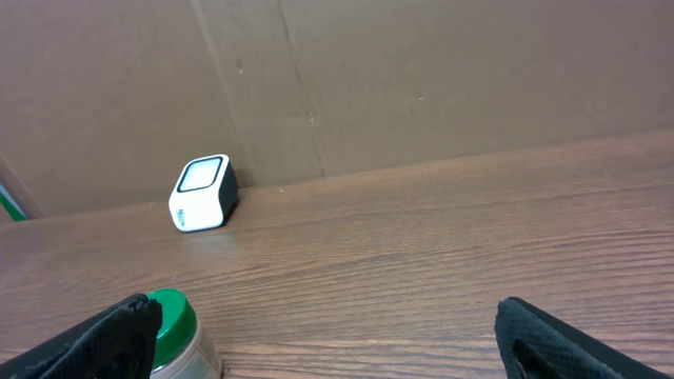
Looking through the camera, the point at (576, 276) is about 31cm away.
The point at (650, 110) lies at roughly 51cm from the camera.
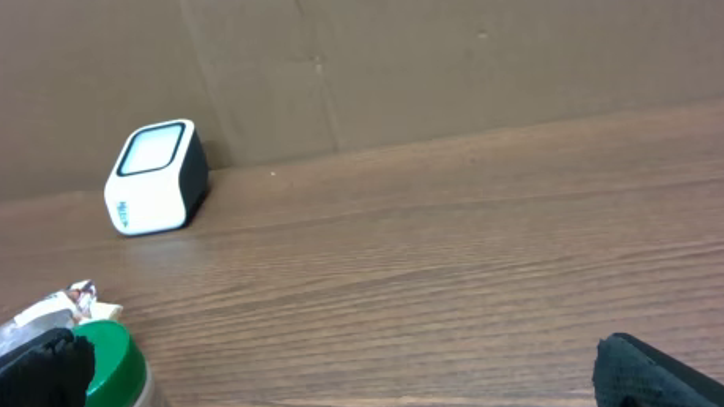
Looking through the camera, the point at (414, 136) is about 63cm away.
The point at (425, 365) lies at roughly 33cm from the camera.
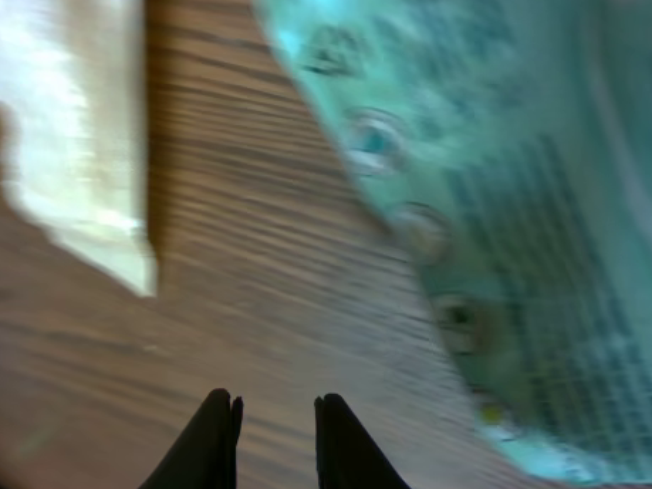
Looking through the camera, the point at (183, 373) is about 17cm away.
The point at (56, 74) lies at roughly 10cm from the camera.
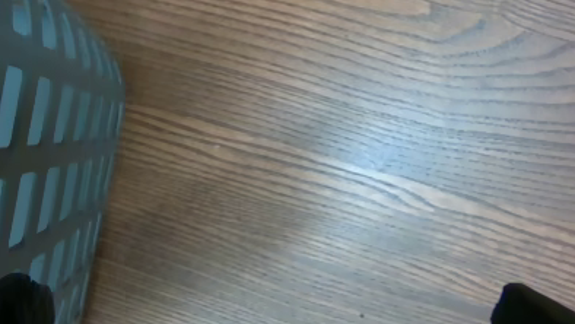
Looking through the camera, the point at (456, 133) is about 33cm away.
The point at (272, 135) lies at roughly 33cm from the camera.
